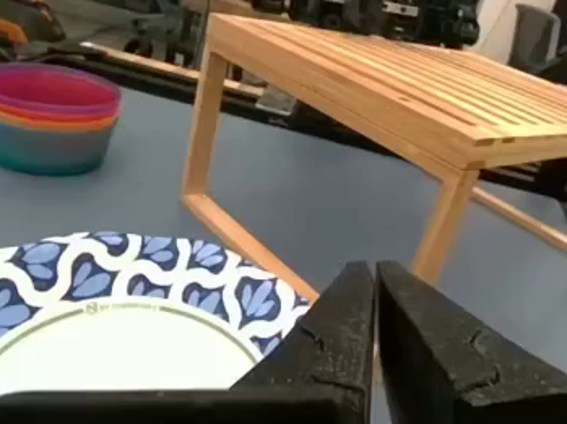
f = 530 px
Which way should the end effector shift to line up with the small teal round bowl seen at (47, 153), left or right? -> left
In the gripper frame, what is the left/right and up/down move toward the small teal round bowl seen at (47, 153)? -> 249 mm to the left, then 65 mm down
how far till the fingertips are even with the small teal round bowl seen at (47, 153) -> around 336 mm
